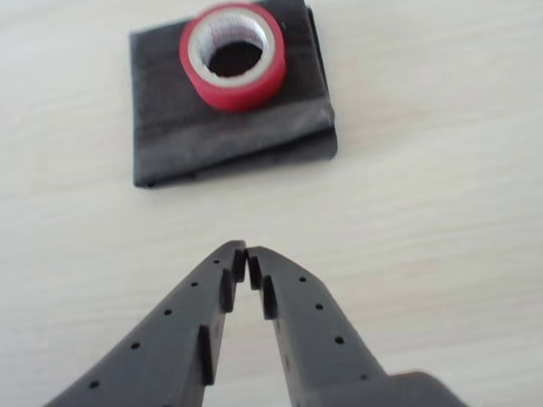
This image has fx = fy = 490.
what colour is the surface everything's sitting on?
pale off-white
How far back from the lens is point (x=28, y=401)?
22.6 centimetres
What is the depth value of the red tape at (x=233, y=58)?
23.6 centimetres
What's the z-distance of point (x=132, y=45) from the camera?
25.3 centimetres
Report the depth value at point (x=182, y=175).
23.8 centimetres
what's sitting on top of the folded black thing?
tape
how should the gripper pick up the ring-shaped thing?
grip it gently by its outer sides
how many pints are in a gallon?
eight pints
